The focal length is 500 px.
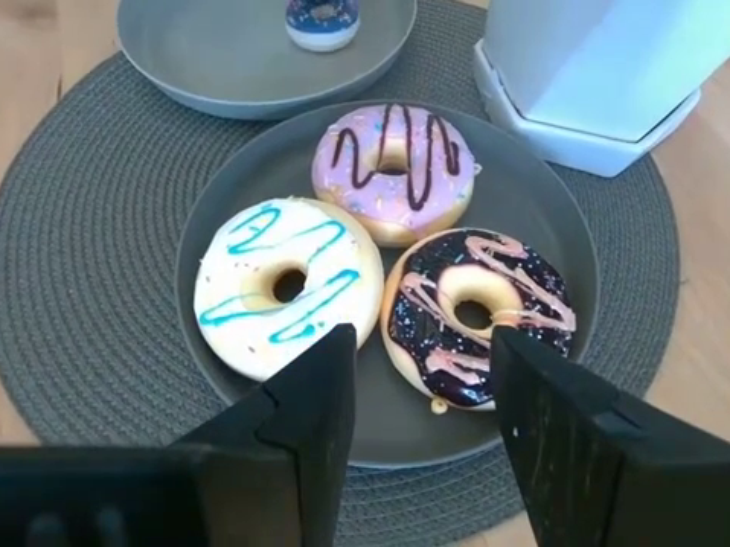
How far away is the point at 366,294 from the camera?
20.8 cm

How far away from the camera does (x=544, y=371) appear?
0.261 feet

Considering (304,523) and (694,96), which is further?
(694,96)

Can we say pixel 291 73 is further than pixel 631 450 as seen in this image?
Yes

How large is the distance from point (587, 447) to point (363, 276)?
0.491 feet

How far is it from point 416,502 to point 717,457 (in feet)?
0.53

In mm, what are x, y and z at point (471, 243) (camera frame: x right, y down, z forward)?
(50, -14, 229)

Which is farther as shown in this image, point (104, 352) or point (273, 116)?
point (273, 116)

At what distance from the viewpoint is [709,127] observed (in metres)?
0.30

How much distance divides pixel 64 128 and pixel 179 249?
140 mm

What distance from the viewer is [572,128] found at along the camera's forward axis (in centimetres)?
26.4

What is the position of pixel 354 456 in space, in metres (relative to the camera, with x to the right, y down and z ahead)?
(-0.004, 0.075, 0.202)

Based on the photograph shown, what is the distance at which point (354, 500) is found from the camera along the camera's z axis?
7.79 inches

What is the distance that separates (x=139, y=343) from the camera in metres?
0.23

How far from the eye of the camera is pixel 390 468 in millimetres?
194

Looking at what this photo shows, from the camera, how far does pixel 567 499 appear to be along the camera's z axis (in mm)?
70

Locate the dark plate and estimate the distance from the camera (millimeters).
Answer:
(566,246), 252 millimeters
